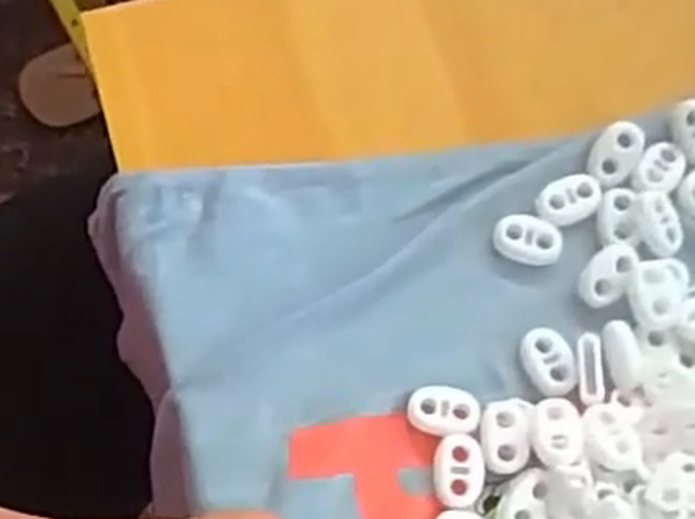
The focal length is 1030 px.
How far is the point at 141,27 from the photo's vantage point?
0.386 metres

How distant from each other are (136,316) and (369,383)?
11.0 cm

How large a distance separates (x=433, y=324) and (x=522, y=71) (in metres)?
0.151

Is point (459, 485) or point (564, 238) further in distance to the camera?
point (564, 238)

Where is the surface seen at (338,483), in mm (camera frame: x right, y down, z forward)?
(-3, 70, 313)

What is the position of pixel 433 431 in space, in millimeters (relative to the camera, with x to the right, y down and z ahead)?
(27, 54, 319)

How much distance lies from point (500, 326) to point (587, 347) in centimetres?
2.8

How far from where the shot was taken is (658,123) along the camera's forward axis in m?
0.358

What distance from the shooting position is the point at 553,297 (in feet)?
1.128

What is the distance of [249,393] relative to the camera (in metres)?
0.323

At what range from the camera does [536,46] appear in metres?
0.434

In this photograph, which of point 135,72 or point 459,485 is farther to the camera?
point 135,72

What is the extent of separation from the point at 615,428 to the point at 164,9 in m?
0.216

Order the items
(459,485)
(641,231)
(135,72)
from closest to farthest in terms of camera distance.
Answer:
1. (459,485)
2. (641,231)
3. (135,72)

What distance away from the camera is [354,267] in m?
0.341

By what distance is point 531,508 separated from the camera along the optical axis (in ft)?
1.015

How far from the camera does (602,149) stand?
0.356 m

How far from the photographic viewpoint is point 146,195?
34.8 cm

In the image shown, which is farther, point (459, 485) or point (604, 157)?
point (604, 157)

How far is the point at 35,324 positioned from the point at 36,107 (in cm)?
30.6

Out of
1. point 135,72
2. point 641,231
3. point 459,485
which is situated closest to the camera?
point 459,485

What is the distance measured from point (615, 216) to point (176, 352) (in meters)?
0.152

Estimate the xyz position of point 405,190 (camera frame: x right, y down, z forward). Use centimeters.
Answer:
(1.9, -2.2, 35.1)
